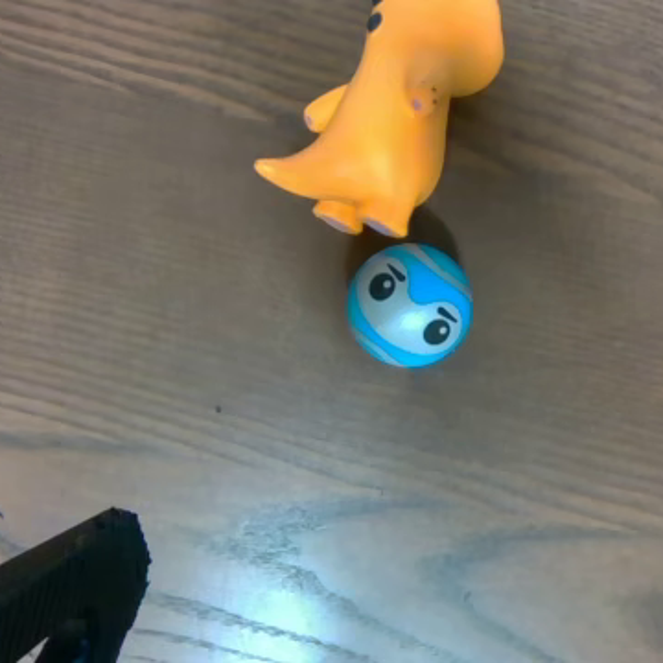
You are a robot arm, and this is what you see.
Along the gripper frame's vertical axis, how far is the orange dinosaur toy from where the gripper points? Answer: Up 2.1 cm.
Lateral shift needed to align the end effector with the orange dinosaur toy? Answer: Left 2.2 cm.
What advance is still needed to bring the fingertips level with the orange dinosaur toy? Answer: 19.9 cm.
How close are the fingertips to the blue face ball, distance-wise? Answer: 17.1 cm.
